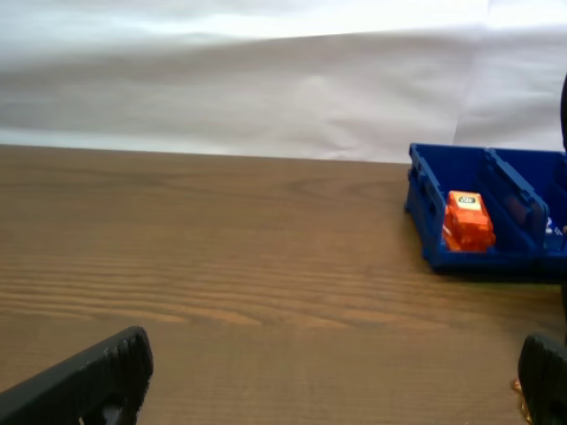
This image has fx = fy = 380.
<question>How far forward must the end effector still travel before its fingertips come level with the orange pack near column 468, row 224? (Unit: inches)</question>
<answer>11.2 inches</answer>
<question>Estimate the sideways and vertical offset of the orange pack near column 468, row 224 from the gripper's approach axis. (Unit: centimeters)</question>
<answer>Right: 12.7 centimeters, then down: 11.2 centimeters</answer>
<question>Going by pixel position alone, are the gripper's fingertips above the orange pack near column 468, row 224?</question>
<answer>No</answer>
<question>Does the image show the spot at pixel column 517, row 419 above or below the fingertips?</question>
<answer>Below</answer>
